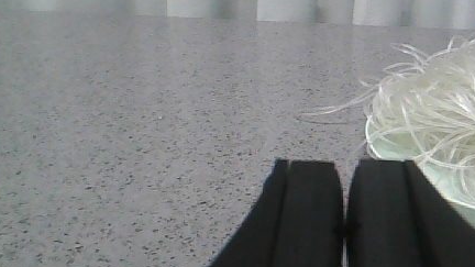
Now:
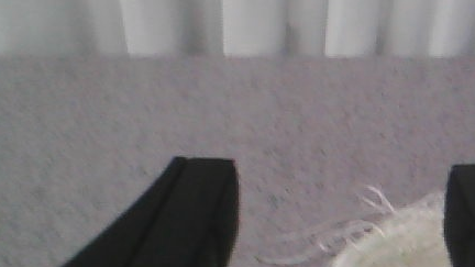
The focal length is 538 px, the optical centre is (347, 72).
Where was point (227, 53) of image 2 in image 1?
[259, 18]
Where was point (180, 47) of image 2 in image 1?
[217, 15]
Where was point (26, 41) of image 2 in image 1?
[74, 3]
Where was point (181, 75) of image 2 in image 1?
[218, 28]
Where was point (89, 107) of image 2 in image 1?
[132, 39]
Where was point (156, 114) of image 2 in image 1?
[195, 45]
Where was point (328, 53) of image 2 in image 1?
[356, 22]
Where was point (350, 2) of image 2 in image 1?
out of view
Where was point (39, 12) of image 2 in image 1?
out of view
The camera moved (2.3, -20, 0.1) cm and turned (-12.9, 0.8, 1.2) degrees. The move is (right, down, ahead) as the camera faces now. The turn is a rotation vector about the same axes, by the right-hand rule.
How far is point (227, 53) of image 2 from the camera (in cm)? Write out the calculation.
Same point in image 1: (259, 18)
Lens distortion: small
Corrected for the turn = (259, 18) rotated by (12.9, -0.8, -1.2) degrees = (244, -108)
Parallax in y = -108 - 53 = -161 px
Pixels from centre = -108 - 72 = -180 px
Depth = (focal length * move down - pixels from centre * move ahead) / parallax = (538 * (-20) - (-180) * 0.1) / (-161) = (-10760 - (-18)) / (-161) = -10742 / (-161) = 66.7 cm
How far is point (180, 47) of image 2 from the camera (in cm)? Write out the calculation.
Same point in image 1: (217, 15)
Lens distortion: small
Corrected for the turn = (217, 15) rotated by (12.9, -0.8, -1.2) degrees = (200, -110)
Parallax in y = -110 - 47 = -157 px
Pixels from centre = -110 - 72 = -182 px
Depth = (focal length * move down - pixels from centre * move ahead) / parallax = (538 * (-20) - (-182) * 0.1) / (-157) = (-10760 - (-18.2)) / (-157) = -10741.8 / (-157) = 68.4 cm
